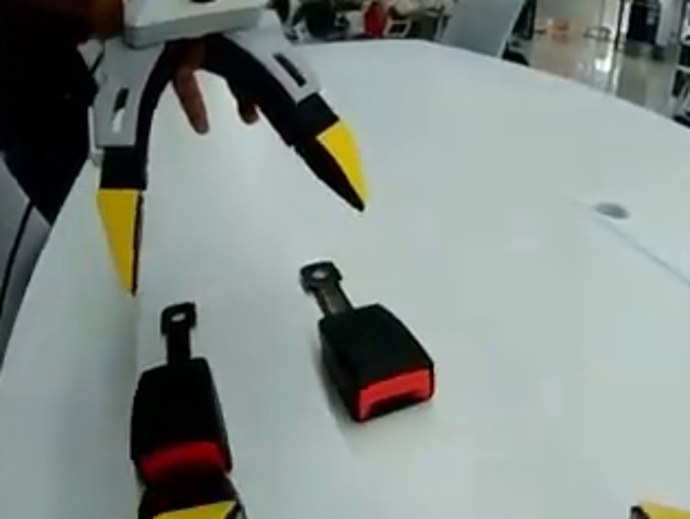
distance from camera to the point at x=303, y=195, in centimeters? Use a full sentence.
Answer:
The camera is separated from the point at x=303, y=195 by 52.4 cm.
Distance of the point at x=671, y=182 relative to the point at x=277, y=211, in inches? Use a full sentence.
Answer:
The point at x=671, y=182 lies at a distance from the point at x=277, y=211 of about 22.6 in.
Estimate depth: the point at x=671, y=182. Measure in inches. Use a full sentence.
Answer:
The estimated depth of the point at x=671, y=182 from the camera is 22.6 in.
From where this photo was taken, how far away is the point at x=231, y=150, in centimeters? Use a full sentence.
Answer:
From the lens, the point at x=231, y=150 is about 69.2 cm away.
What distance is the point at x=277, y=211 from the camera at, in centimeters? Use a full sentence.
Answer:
From where the picture was taken, the point at x=277, y=211 is about 49.6 cm away.
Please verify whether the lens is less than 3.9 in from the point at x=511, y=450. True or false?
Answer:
False
